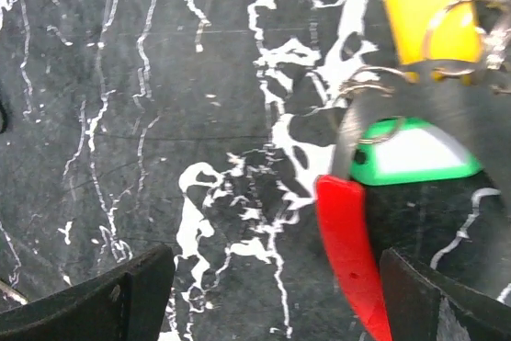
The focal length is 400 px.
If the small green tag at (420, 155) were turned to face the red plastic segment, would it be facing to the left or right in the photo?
left
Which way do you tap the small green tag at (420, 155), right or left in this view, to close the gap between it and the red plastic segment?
left
